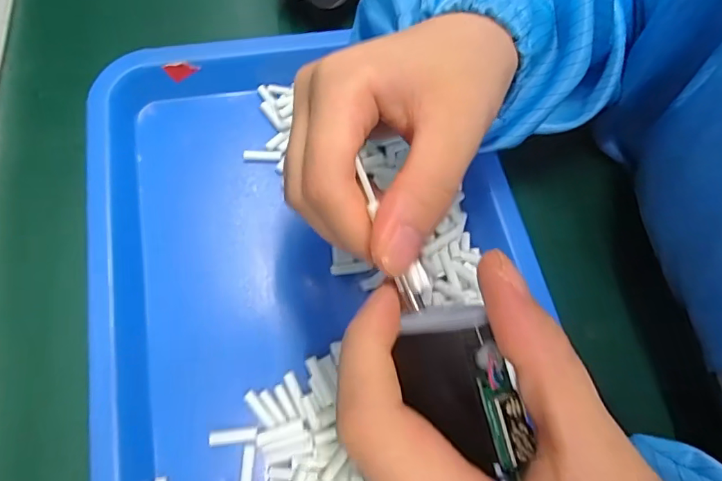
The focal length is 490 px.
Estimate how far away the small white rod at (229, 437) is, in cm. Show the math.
Endpoints: (208, 440), (257, 434)
Real size ≈ 2.3 cm
Size in pixels = √((257 − 208)² + (440 − 434)²) = 49 px
Depth = focal length × real size ÷ size in pixels = 490 × 2.3 ÷ 49 = 23.0 cm
